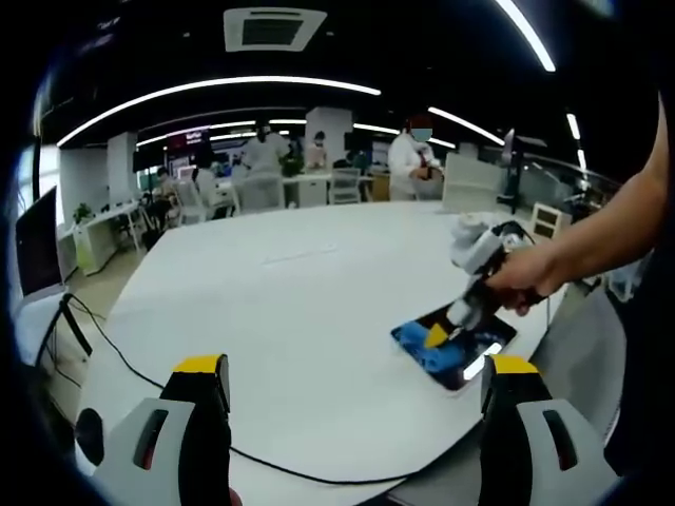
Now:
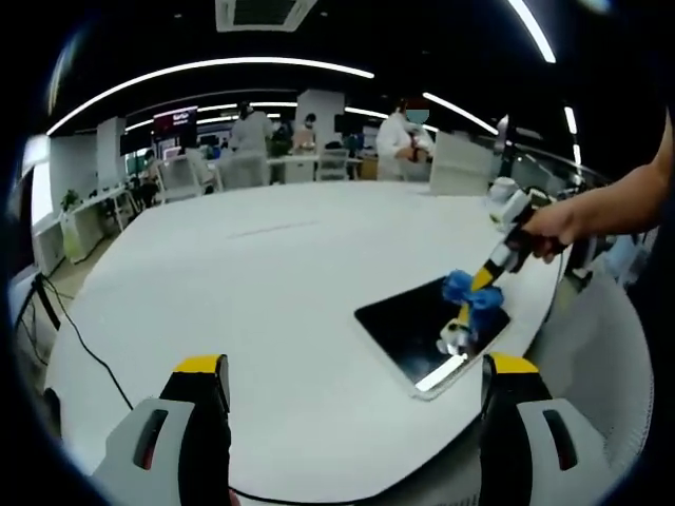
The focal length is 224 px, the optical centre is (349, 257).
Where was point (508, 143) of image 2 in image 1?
[515, 153]
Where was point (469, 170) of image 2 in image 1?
[478, 187]
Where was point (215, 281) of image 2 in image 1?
[258, 308]
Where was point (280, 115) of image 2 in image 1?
[288, 132]
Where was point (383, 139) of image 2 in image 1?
[394, 159]
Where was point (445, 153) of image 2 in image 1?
[455, 173]
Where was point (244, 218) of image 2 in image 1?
[271, 244]
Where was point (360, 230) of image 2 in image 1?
[381, 256]
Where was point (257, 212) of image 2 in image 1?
[283, 238]
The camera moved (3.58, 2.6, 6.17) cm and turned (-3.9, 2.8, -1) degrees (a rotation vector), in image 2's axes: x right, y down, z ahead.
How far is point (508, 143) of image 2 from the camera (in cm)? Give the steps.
In image 1: (515, 153)
Lens distortion: too large to triangulate
Depth by eye ≈ 158.6 cm
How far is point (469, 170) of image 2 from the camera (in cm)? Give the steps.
In image 1: (478, 187)
Lens distortion: too large to triangulate
Depth by eye ≈ 124.4 cm
